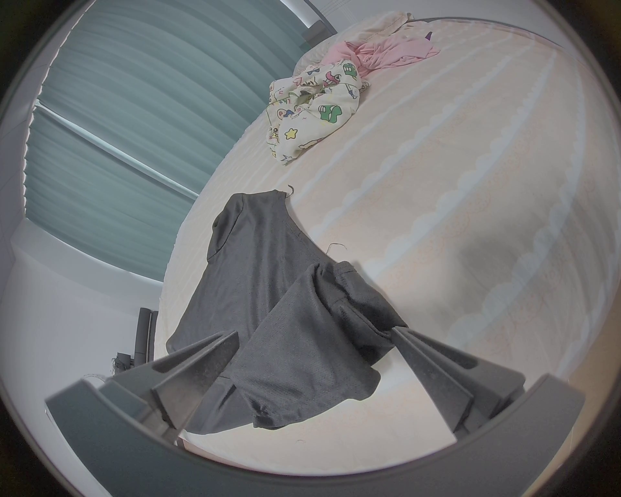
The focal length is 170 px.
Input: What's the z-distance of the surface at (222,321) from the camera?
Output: 24 centimeters
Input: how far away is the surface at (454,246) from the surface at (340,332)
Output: 10 centimeters
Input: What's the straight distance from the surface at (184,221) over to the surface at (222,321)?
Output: 133 centimeters
